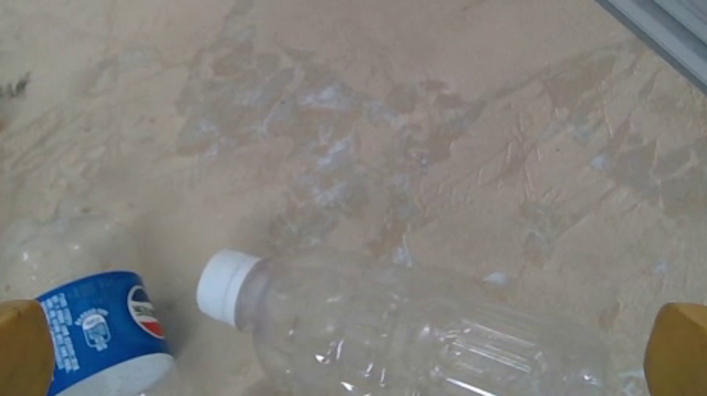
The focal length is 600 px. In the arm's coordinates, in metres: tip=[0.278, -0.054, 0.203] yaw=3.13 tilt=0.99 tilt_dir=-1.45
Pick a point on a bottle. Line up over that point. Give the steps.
Bottle: at (485, 386)
Where the gripper would land: (428, 395)
Gap right in the picture ≈ 0.020 m
Gap up in the picture ≈ 0.002 m
Picture right, in the arm's axes = (cos(yaw), sin(yaw)) = (cos(3.13), sin(3.13)) = (-1.000, 0.012)
Picture up, in the arm's axes = (-sin(yaw), cos(yaw)) = (-0.012, -1.000)
Move = gap right * picture right + gap up * picture up = 0.020 * (-1.000, 0.012) + 0.002 * (-0.012, -1.000) = (-0.020, -0.002) m
New position = tip + move = (0.278, -0.054) + (-0.020, -0.002) = (0.258, -0.056) m
Length of the move = sqrt((-0.020)^2 + (-0.002)^2) = 0.02010 m
Lined up before the move (within 0.02 m)? 0.02010 >= 0.02, so no
